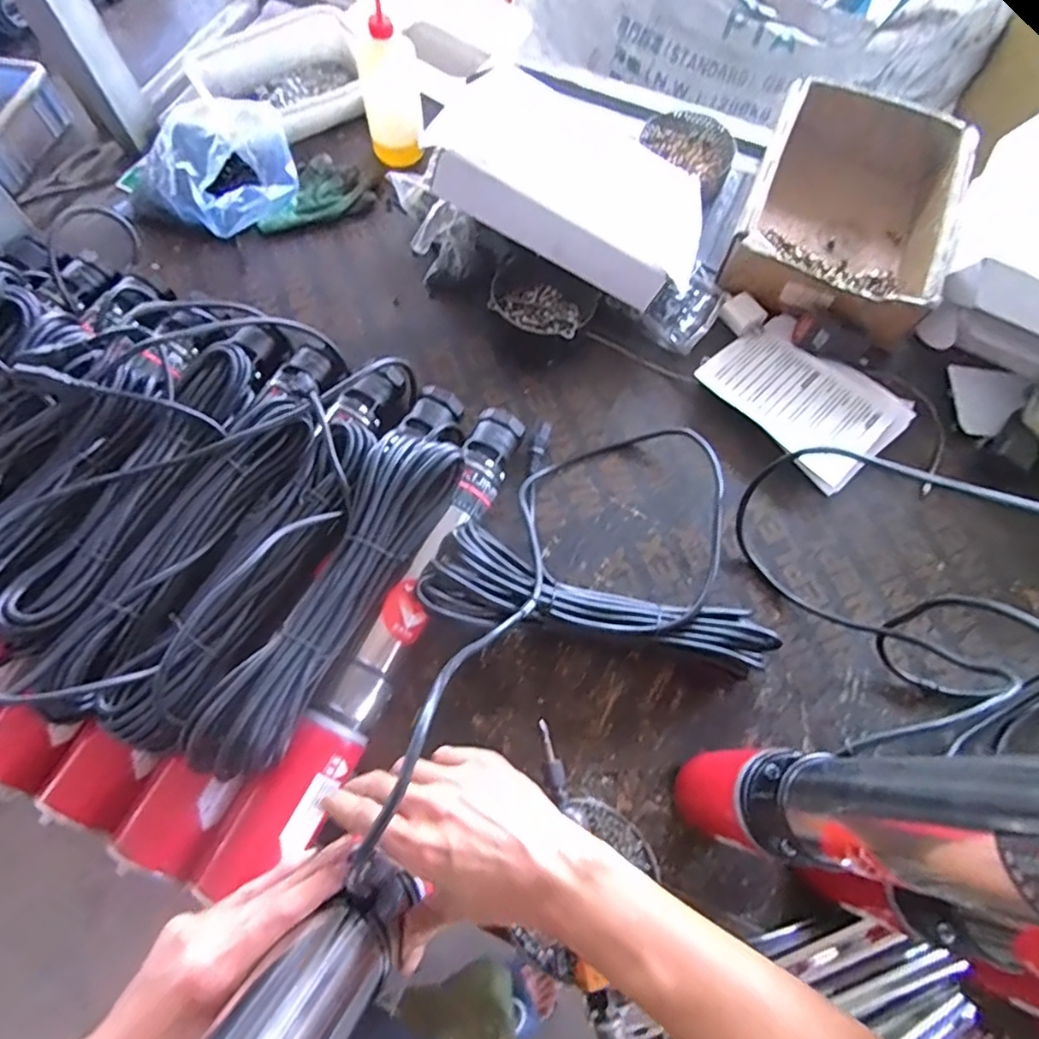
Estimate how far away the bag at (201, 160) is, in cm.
81.3
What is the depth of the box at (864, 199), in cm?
83.0
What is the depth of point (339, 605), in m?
0.543
